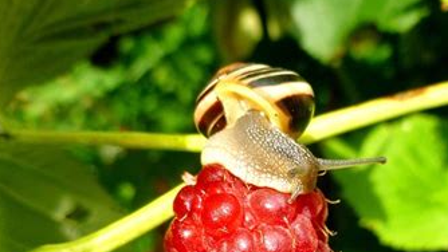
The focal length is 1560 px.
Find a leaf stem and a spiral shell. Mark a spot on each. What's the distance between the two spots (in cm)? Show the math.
Leaf stem: pixel (114, 138), depth ≈ 23.2 cm
Spiral shell: pixel (255, 95), depth ≈ 21.5 cm
Difference across the image ≈ 2.1 cm
Depth difference = 23.2 − 21.5 = 1.7 cm
Straight-line distance = √(difference across the image² + depth difference²) = √(2.1² + 1.7²) = 2.7 cm
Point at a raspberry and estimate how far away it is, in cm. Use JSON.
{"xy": [250, 248], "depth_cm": 20.1}
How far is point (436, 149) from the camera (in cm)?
26.5
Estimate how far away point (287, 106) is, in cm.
21.4
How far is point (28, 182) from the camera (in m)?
0.252
